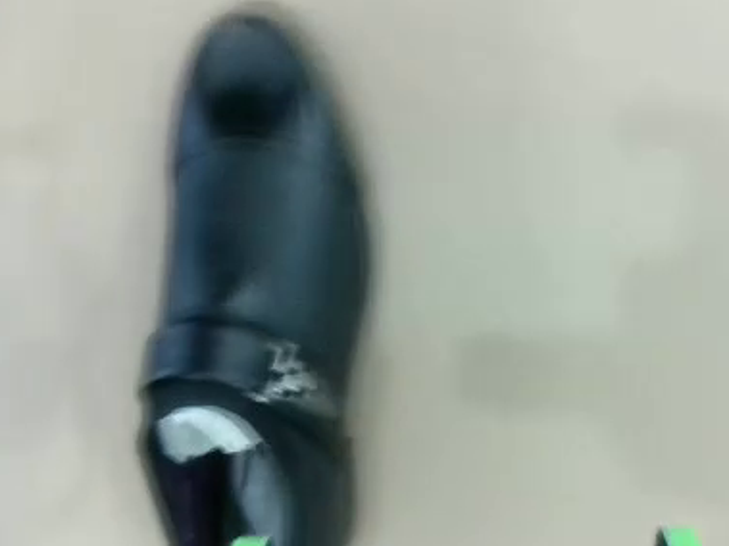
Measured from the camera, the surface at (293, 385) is 10 inches away.
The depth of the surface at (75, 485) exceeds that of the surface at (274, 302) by 5 inches.
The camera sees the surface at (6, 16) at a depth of 14 inches.
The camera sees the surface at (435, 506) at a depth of 13 inches.
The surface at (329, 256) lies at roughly 11 inches from the camera.
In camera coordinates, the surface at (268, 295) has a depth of 11 inches.
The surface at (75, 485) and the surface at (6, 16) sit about 11 inches from each other.
